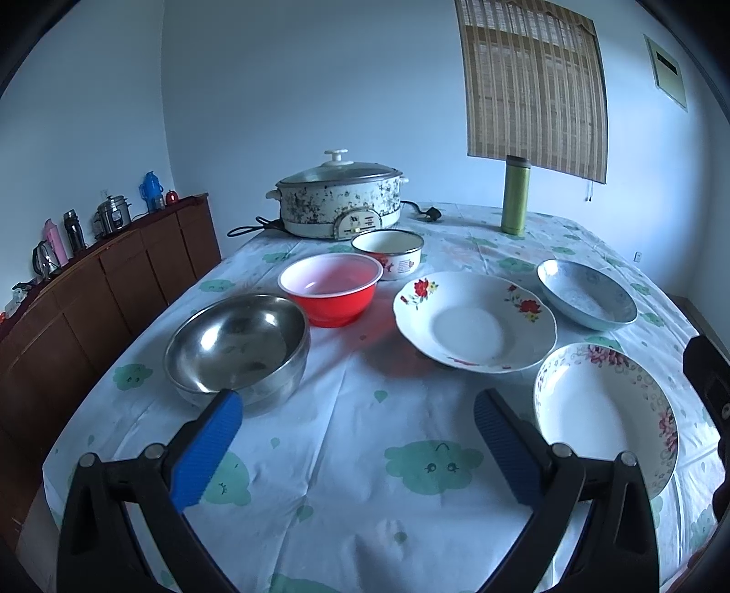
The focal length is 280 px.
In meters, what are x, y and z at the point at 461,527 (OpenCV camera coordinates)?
(0.064, 0.131, 0.123)

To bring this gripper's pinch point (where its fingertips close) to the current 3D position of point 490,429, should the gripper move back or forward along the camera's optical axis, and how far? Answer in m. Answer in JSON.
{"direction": "back", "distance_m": 0.039}

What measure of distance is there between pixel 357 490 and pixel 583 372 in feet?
0.769

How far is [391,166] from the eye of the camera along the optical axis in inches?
68.40

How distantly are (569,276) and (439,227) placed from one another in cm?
30.4

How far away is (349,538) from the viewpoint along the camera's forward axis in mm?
126

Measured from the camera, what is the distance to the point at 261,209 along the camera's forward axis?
2.119m

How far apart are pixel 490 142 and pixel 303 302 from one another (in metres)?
1.933

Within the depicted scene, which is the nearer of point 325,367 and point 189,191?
point 325,367

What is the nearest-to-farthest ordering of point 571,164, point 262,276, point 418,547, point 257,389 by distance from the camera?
1. point 418,547
2. point 257,389
3. point 262,276
4. point 571,164

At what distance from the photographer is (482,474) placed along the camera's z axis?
154 mm

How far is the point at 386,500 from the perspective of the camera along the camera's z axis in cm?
14.8

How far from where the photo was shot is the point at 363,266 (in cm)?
33.6

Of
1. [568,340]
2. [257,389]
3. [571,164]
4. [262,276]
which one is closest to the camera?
[257,389]

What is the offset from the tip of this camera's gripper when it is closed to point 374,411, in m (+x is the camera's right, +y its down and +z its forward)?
(0.014, 0.044, 0.082)

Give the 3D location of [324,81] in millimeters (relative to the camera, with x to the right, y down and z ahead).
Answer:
(-228, -1603, 1439)

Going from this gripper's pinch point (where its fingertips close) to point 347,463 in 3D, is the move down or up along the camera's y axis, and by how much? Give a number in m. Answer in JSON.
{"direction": "down", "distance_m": 0.071}

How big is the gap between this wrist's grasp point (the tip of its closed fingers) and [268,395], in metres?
0.080

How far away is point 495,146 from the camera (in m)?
1.496

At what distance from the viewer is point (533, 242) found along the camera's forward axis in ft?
1.667

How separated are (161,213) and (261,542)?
2.305m

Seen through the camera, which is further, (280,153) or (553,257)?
(280,153)

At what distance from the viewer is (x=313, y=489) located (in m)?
0.157

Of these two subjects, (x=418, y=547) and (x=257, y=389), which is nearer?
(x=418, y=547)

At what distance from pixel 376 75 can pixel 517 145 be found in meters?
1.070

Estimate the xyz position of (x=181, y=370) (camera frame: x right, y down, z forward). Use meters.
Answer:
(-0.145, 0.048, 0.194)

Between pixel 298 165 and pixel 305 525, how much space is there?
2.154m
